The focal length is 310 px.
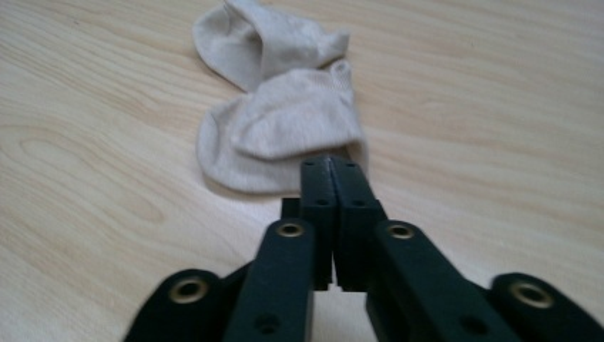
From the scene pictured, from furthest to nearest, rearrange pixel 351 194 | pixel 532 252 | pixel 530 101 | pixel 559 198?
1. pixel 530 101
2. pixel 559 198
3. pixel 532 252
4. pixel 351 194

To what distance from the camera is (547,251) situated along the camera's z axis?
0.15 metres

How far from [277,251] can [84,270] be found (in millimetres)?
119

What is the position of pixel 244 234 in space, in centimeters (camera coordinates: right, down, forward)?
(-2.7, 3.1, 14.8)

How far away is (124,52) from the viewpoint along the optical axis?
0.23m

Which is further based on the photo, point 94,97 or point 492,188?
point 94,97

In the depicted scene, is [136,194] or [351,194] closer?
[351,194]

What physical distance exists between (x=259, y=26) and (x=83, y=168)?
0.13m

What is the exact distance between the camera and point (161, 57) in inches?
9.07

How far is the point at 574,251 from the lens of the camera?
153 mm

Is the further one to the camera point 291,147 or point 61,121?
point 61,121

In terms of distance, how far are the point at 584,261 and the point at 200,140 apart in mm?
203

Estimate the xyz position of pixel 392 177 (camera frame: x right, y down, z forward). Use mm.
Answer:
(51, 4, 174)

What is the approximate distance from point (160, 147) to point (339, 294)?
0.13 meters

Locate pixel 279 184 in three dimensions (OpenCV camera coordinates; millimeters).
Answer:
(-11, 7, 162)

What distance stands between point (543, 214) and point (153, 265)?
0.20 m

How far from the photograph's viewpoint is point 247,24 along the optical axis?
239mm

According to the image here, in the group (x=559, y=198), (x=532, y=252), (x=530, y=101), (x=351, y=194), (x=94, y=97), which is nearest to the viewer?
(x=351, y=194)

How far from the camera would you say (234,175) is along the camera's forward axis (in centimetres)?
16.1

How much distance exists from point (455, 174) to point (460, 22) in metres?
0.19

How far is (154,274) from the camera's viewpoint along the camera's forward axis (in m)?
0.14

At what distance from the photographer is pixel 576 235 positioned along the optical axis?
0.520 feet

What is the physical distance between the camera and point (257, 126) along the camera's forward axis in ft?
0.53
